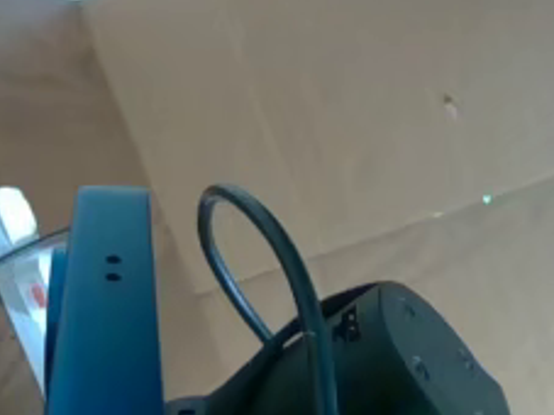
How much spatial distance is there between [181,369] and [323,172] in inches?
11.28

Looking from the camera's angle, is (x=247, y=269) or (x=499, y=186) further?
(x=247, y=269)

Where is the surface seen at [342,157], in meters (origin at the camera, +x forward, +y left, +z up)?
(0.968, -0.071, 0.058)

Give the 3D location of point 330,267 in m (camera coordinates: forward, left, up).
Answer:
(0.992, -0.059, -0.072)

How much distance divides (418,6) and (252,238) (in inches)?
12.77

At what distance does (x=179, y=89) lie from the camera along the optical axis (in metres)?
0.992

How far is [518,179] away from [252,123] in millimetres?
299

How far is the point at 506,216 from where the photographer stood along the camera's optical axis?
0.947 meters

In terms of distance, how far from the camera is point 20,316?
58.5 cm

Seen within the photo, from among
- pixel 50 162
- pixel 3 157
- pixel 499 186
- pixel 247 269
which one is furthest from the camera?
pixel 247 269

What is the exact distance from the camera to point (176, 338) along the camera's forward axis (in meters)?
0.913

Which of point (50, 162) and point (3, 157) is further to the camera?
point (50, 162)

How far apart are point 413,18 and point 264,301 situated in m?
0.368

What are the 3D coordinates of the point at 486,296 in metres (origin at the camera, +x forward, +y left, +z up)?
(0.966, -0.228, -0.101)

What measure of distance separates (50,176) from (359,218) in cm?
38.8

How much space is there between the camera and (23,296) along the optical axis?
57.8 centimetres

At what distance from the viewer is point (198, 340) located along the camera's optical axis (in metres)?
0.984

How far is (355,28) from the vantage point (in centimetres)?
94.3

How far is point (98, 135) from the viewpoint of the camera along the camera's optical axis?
0.912 meters

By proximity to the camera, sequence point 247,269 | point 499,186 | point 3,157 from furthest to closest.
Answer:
point 247,269
point 499,186
point 3,157

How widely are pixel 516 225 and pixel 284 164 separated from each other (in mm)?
262

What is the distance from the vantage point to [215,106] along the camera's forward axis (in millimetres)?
987
